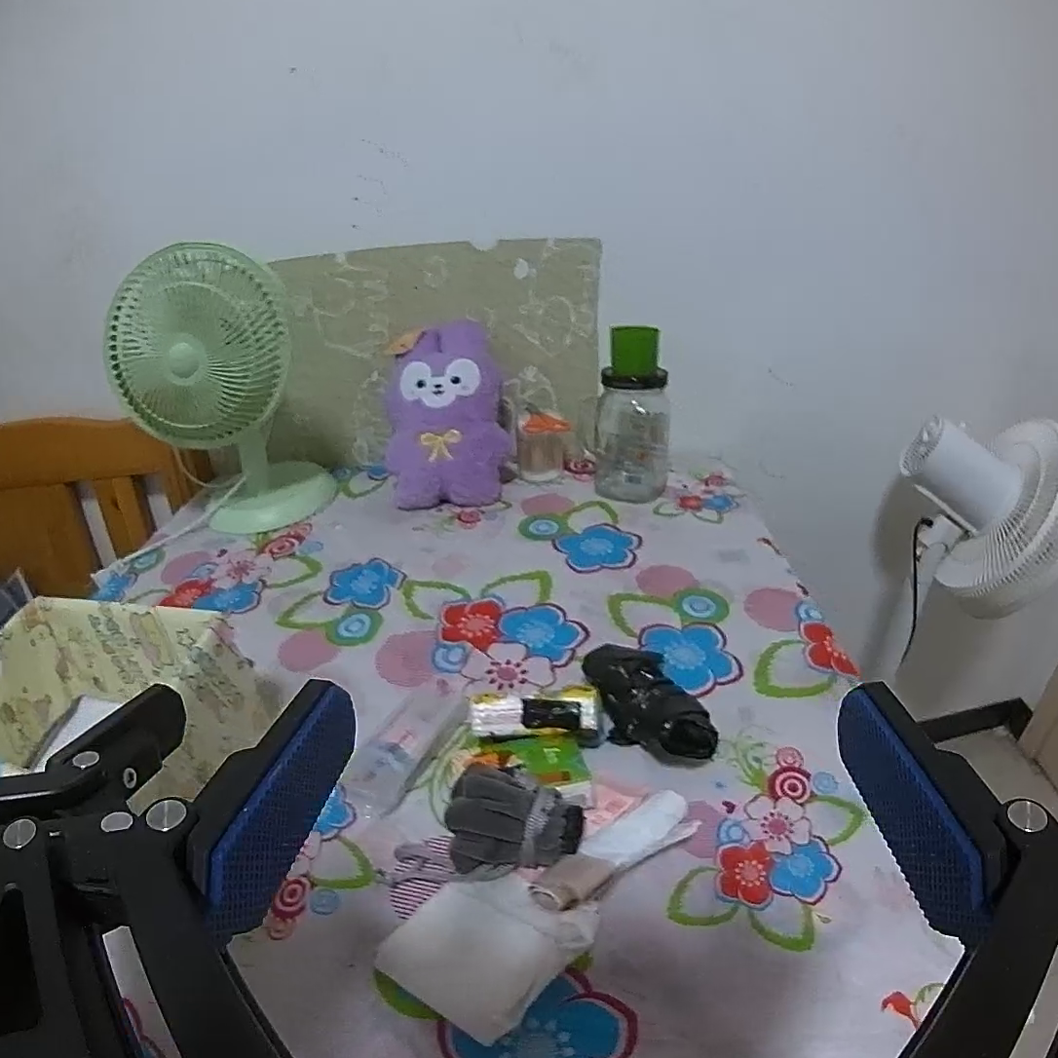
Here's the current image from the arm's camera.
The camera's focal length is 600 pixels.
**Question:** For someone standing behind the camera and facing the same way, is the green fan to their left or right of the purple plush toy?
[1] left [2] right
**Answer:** 1

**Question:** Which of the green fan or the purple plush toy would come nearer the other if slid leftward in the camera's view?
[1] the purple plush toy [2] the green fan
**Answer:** 1

